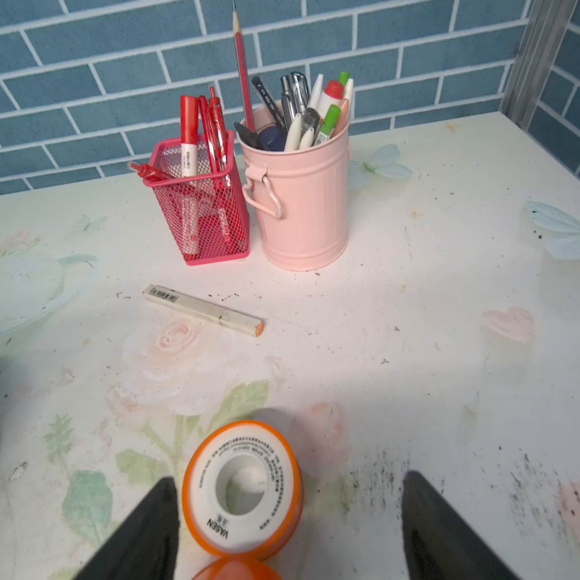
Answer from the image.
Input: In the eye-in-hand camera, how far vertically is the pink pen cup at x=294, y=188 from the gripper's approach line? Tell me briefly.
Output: Nudge it 0.046 m up.
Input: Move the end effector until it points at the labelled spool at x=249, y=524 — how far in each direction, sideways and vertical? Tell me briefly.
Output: The offset is 0.019 m to the left and 0.102 m down.
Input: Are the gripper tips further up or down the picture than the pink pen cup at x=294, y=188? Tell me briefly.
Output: The gripper tips are further down in the picture.
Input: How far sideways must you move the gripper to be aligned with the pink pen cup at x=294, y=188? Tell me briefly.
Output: Probably 0.009 m to the right.
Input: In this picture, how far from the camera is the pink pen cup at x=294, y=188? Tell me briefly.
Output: The camera is 0.264 m from the pink pen cup at x=294, y=188.
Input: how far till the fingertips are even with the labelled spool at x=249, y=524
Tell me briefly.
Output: 0.050 m ahead.
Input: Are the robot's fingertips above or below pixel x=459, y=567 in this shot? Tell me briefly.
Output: In the shot, the robot's fingertips are above pixel x=459, y=567.
